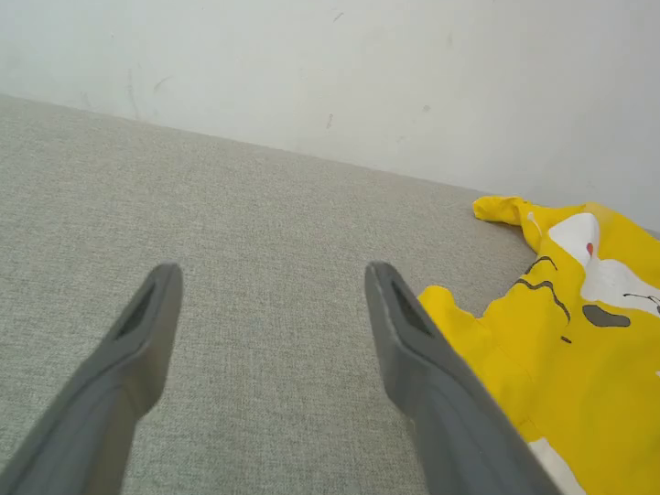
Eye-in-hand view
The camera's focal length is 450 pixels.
For this image, determine the depth of the surface at (x=117, y=26).
Options: 279 mm | 505 mm | 913 mm
Answer: 505 mm
Depth reading at the surface at (x=456, y=322)?
Options: 520 mm | 249 mm
Answer: 249 mm
Need depth of the surface at (x=343, y=407) from the camera.
Options: 57 mm | 111 mm | 217 mm
Answer: 217 mm
How far away does the surface at (x=151, y=371) sit from the point where this was shot?
Options: 81 mm | 52 mm
Answer: 81 mm
